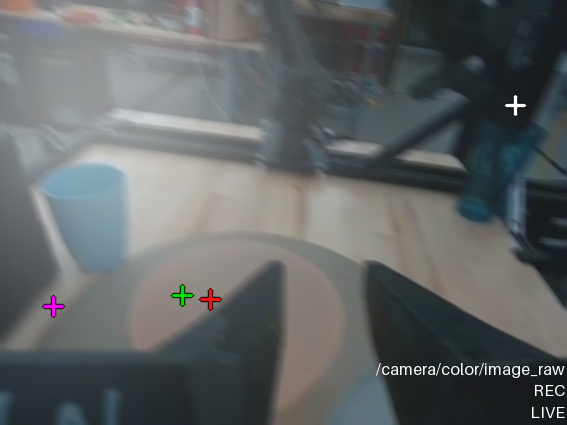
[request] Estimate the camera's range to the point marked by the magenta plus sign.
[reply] 15.4 in
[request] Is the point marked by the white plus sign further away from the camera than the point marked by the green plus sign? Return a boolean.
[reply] true
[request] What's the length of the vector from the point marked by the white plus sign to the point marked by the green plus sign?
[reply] 22.7 in
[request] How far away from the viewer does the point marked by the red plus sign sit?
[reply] 15.5 in
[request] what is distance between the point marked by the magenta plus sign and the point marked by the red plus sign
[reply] 6.3 in
